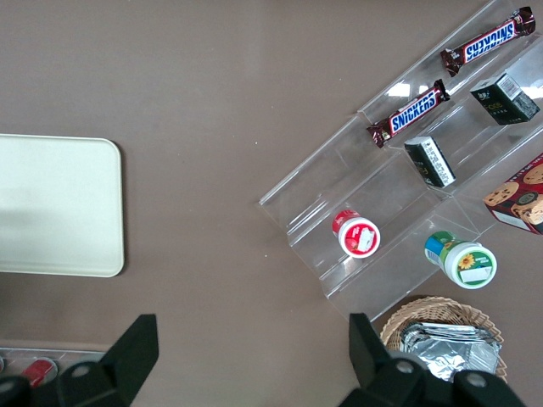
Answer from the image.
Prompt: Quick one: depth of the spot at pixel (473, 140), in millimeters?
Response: 579 millimeters

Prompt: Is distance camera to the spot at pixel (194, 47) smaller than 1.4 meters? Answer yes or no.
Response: Yes

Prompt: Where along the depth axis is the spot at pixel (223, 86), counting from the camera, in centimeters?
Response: 58.1 centimeters

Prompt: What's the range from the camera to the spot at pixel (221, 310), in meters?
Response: 0.650 meters

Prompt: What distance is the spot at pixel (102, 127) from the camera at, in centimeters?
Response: 60.1 centimeters

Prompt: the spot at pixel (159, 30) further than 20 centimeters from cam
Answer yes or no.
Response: Yes

